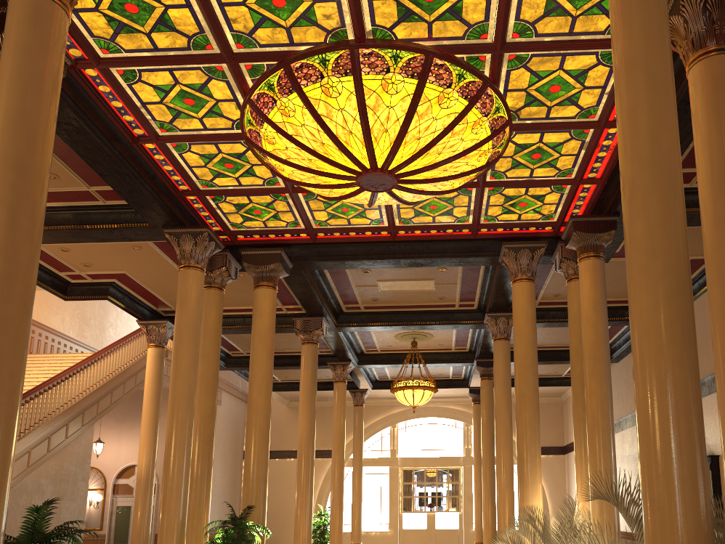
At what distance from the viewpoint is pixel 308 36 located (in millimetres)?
6161

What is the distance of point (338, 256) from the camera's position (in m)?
10.3

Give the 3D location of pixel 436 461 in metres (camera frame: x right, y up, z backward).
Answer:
(3.00, -7.40, -23.89)

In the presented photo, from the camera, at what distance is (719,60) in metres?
4.83

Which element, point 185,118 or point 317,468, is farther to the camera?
point 317,468

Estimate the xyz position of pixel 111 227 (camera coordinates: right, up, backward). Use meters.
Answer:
(-3.50, 0.57, -9.42)

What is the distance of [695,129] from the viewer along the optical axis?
4.83 metres

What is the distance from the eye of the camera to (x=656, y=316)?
3.39 meters

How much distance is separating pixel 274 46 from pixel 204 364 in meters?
4.92

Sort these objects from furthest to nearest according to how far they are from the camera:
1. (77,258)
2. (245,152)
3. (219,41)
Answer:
(77,258)
(245,152)
(219,41)

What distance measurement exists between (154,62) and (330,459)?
67.1 feet

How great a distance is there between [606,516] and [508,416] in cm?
472

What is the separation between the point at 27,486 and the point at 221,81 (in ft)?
31.0

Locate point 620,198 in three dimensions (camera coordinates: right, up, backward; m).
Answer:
(3.31, 0.95, -8.18)

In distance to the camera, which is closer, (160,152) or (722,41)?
(722,41)

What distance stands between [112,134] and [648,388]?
20.9 feet

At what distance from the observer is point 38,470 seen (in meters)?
12.6

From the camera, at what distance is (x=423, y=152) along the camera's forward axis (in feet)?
22.5

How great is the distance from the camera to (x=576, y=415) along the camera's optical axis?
28.3 ft

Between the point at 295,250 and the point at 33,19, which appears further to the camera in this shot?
the point at 295,250

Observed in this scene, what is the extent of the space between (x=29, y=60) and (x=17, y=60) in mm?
64

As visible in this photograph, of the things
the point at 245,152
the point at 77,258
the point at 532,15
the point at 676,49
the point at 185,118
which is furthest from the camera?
the point at 77,258

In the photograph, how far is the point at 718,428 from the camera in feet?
34.3
